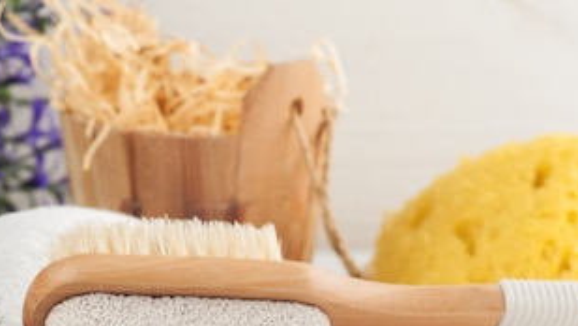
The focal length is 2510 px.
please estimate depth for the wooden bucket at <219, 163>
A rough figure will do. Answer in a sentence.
Judging by eye, the wooden bucket at <219, 163> is 87 cm from the camera.
